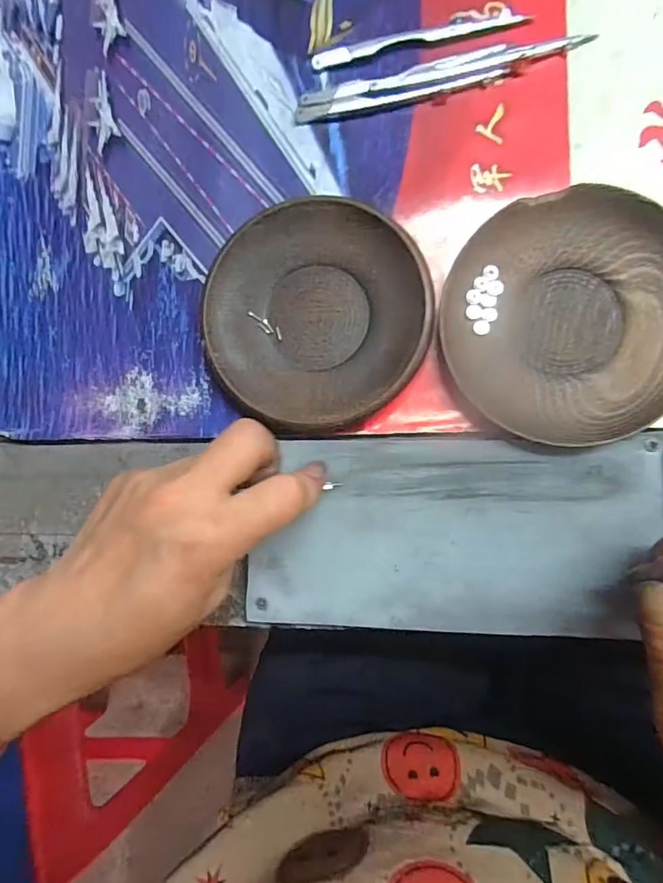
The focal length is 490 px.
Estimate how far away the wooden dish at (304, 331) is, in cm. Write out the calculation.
Edge pixels: (322, 196), (322, 436)
Physical size parallel to the image plane ≈ 12.2 cm
Size in pixels = 436 - 196 = 240 px
Distance = focal length × physical size / size in pixels = 490 × 12.2 / 240 = 24.9 cm
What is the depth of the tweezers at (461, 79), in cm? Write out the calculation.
Edge pixels: (295, 112), (596, 39)
Physical size parallel to the image plane ≈ 15.6 cm
Size in pixels = √((596 - 295)² + (112 - 39)²) = 310 px
Distance = focal length × physical size / size in pixels = 490 × 15.6 / 310 = 24.7 cm
